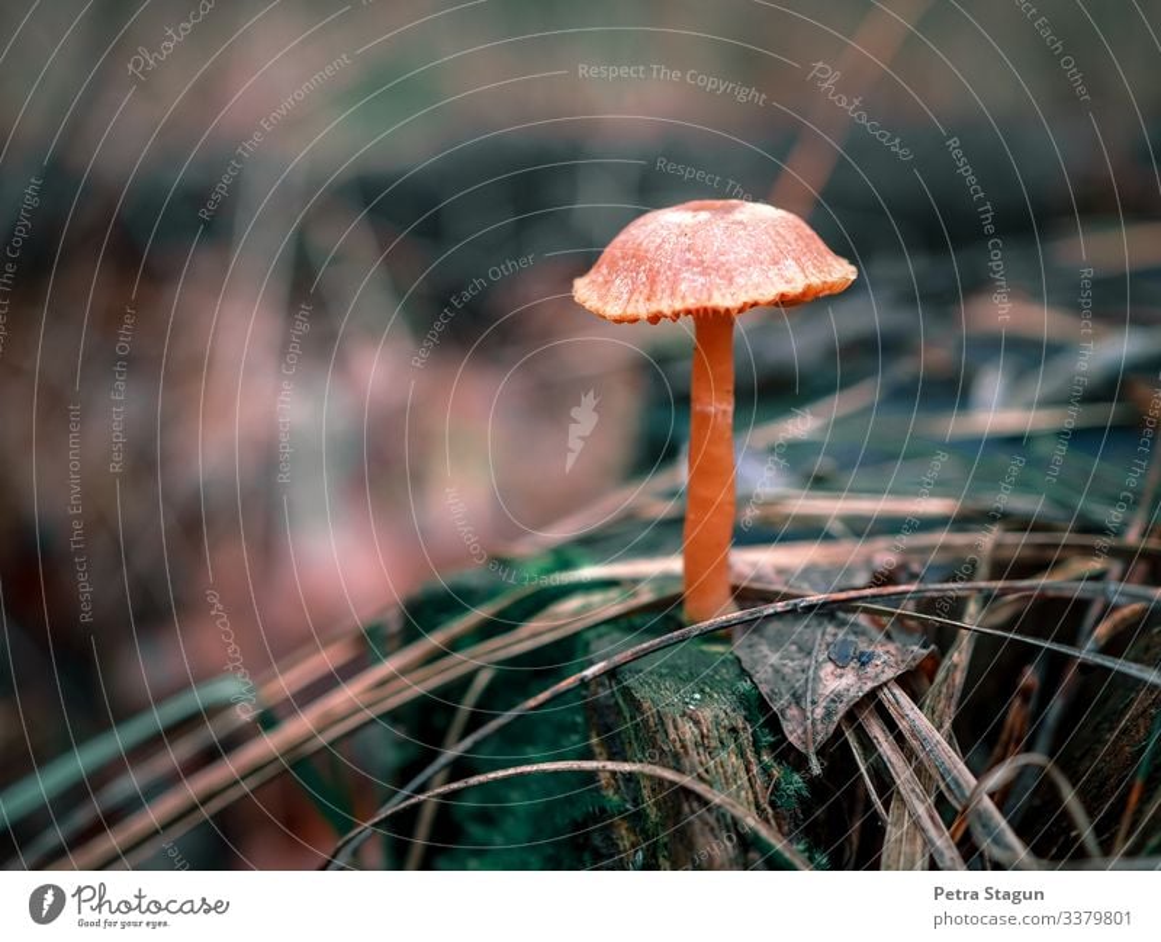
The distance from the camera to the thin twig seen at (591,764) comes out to 9.4 centimeters.
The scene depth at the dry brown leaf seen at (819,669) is 9.4 centimeters.
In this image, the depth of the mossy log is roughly 9.3 centimeters.
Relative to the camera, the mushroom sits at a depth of 8.7 centimeters.
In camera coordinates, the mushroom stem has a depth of 10.2 centimeters.
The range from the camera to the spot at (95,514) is 14.4 centimeters.
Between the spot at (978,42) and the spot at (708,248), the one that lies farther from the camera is the spot at (978,42).
